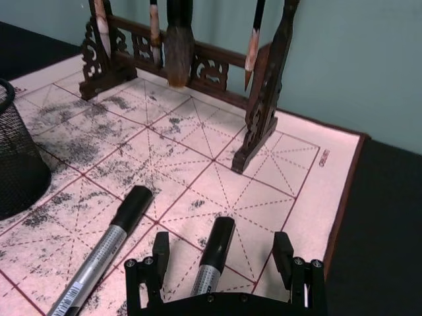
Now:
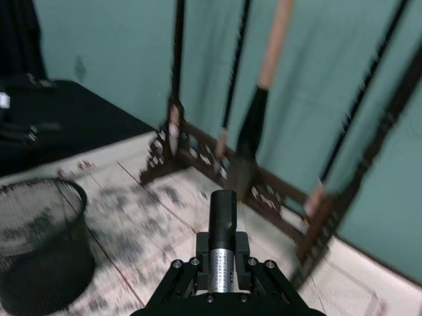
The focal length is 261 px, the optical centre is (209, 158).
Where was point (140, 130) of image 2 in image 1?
[71, 53]
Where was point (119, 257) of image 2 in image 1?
[74, 159]
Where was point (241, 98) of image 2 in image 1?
hidden
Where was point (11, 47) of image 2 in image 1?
out of view
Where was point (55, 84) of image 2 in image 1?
out of view
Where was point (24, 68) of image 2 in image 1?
out of view
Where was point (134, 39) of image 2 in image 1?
out of view
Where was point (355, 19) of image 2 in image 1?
out of view
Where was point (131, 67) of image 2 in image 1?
out of view
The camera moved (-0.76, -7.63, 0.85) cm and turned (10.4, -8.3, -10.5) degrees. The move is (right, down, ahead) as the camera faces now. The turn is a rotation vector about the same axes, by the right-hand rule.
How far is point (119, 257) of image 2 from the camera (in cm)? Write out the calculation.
In image 1: (74, 159)
Lens distortion: small
Corrected for the turn = (74, 159) rotated by (-10.4, 8.3, 10.5) degrees = (116, 185)
Parallax in y = 185 − 257 = -72 px
Pixels from centre = 185 − 158 = 27 px
Depth = (focal length × move down − pixels from centre × move ahead) / parallax = (261 × (-7.63) − 27 × 0.85) / (-72) = (-1991.43 − 22.95) / (-72) = -2014.38 / (-72) = 28.0 cm
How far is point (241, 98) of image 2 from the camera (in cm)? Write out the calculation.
In image 1: hidden, so can't triangulate
Depth ≈ 39.9 cm
